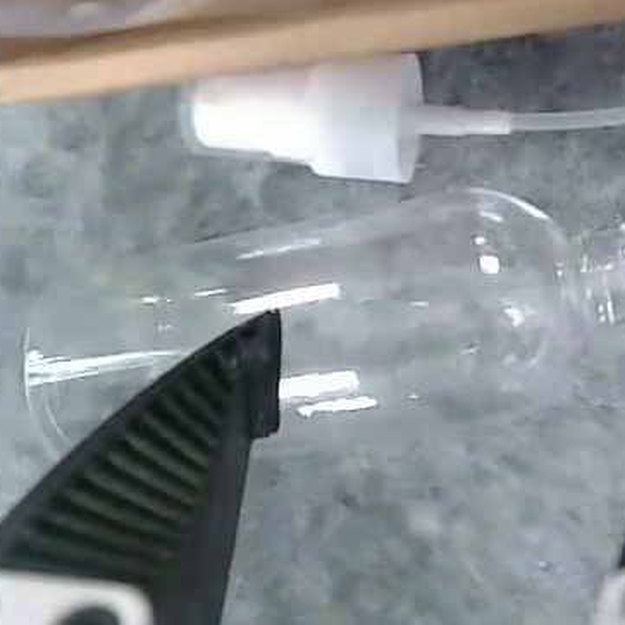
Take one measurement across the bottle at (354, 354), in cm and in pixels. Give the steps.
True size: about 5.0 cm
Endpoints: (328, 221), (371, 436)
Size in pixels = sqrt((371 - 328)^2 + (436 - 221)^2) = 219 px
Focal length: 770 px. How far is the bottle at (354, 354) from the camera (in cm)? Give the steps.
Depth = focal length * true size / size in pixels = 770 * 5.0 / 219 = 17.6 cm
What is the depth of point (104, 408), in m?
0.18
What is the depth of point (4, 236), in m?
0.18
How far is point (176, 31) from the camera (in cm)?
10.5
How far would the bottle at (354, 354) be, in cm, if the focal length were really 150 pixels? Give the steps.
Depth = focal length * true size / size in pixels = 150 * 5.0 / 219 = 3.4 cm
